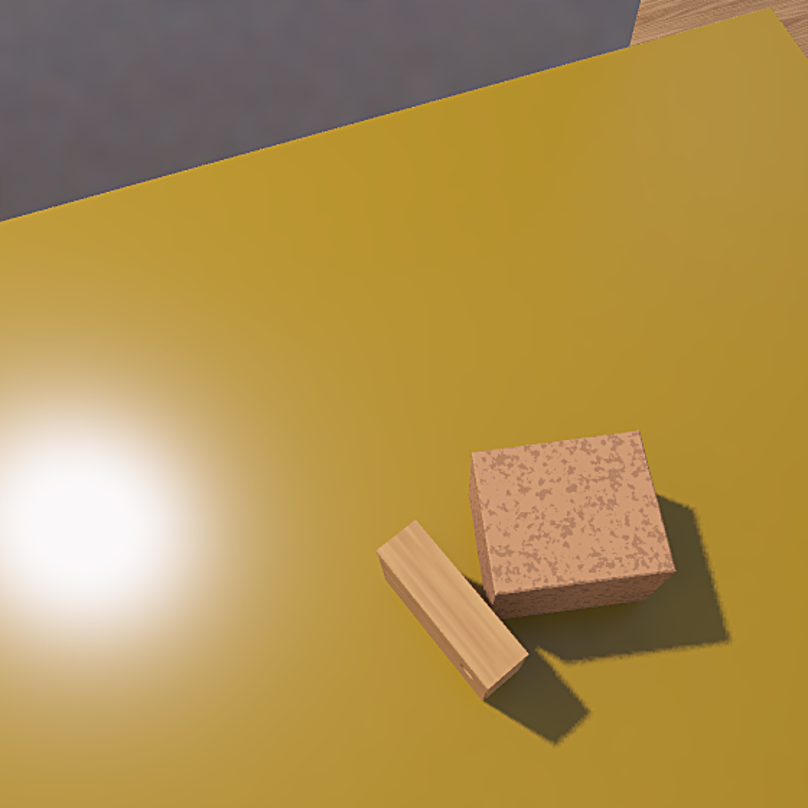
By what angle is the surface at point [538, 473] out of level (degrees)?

0 deg

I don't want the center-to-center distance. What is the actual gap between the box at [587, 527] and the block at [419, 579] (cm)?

0.4 cm

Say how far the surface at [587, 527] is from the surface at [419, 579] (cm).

7.9 cm

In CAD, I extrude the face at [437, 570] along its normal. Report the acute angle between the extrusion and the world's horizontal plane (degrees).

90 deg

